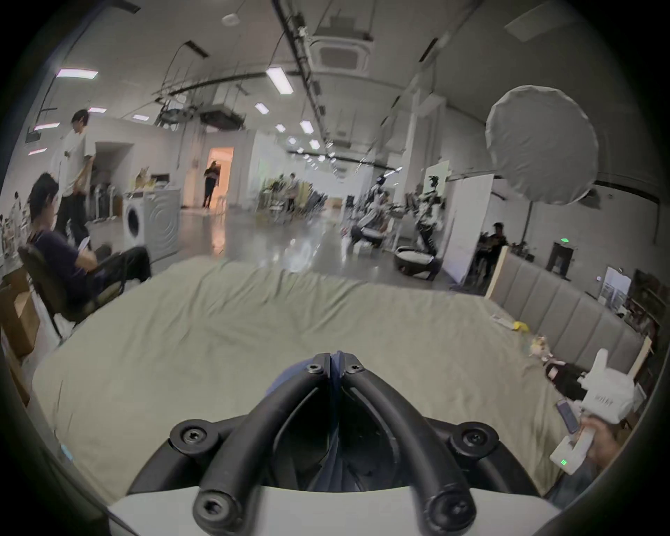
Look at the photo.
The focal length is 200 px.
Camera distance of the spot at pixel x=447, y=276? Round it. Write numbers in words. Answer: Two hundred ninety-three centimetres
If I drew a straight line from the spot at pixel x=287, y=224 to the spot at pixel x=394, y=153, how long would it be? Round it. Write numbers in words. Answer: Four hundred eighty centimetres
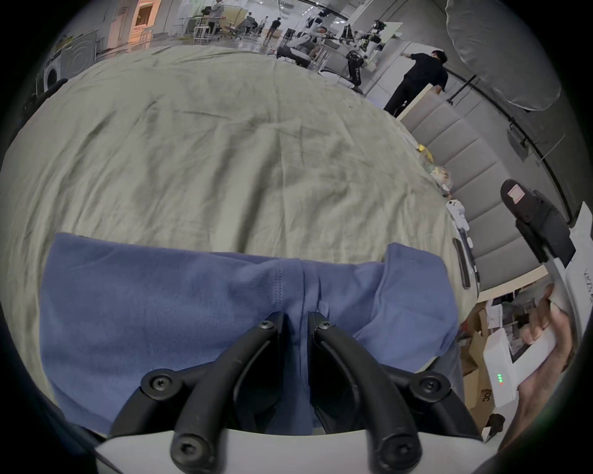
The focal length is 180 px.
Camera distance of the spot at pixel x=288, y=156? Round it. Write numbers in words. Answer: Twenty-one centimetres
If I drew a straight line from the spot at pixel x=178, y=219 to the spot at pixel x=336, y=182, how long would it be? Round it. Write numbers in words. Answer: Nineteen centimetres
